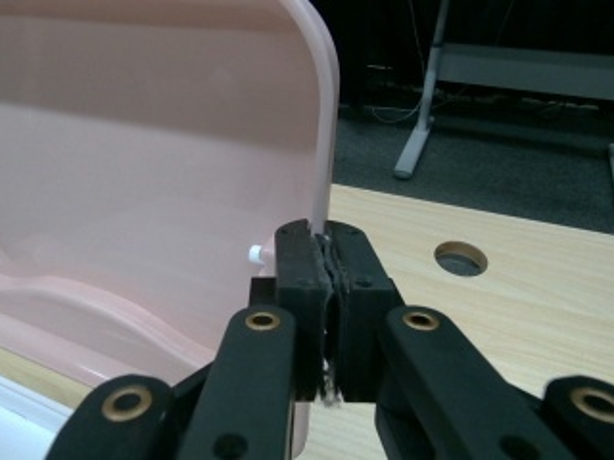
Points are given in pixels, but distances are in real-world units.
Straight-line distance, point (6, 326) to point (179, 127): 0.15 m.
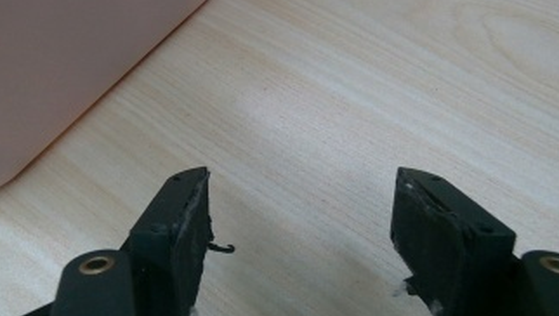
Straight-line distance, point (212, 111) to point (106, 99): 0.04 m.
